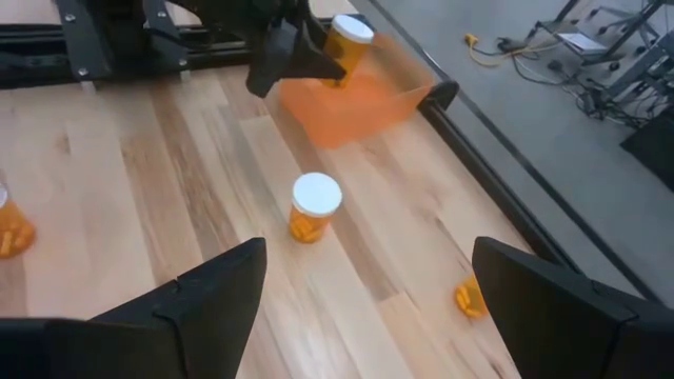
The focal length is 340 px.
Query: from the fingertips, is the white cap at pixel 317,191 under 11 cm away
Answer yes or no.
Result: No
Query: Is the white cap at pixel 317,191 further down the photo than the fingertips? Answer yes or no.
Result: No
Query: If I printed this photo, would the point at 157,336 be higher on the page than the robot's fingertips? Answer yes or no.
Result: No
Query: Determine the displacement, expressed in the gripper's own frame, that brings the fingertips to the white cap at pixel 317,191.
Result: Left by 3.1 cm, then down by 5.4 cm, then forward by 19.7 cm
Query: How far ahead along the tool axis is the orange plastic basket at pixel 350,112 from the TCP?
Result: 30.6 cm
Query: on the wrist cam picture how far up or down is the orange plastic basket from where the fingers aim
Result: Up by 0.3 cm
